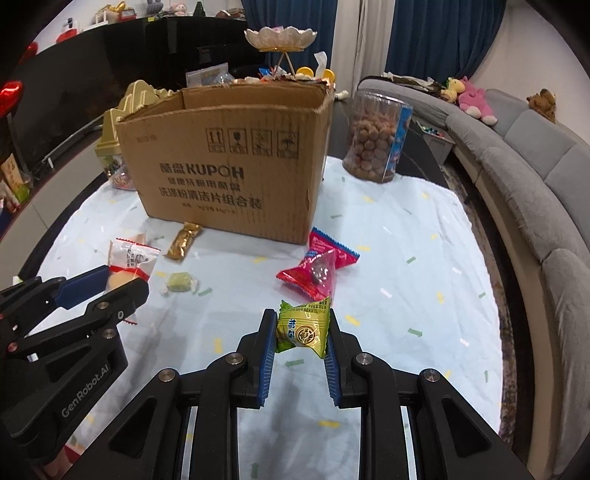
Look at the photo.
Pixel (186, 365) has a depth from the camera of 16.6 centimetres.
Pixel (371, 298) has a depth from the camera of 21.8 centimetres.
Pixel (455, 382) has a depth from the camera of 15.6 centimetres.
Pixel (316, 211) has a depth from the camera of 29.9 centimetres.
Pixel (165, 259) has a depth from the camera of 23.7 centimetres.
